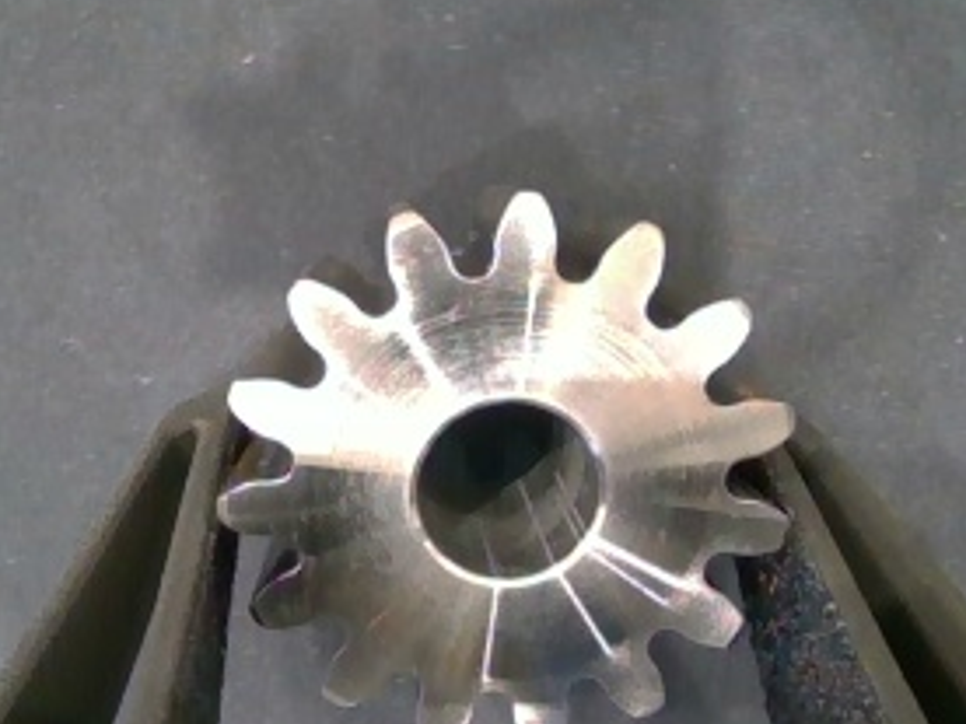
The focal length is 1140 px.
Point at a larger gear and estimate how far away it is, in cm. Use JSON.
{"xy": [505, 512], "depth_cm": 11.8}
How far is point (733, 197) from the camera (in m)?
0.134
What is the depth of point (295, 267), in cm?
13.7
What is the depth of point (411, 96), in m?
0.131
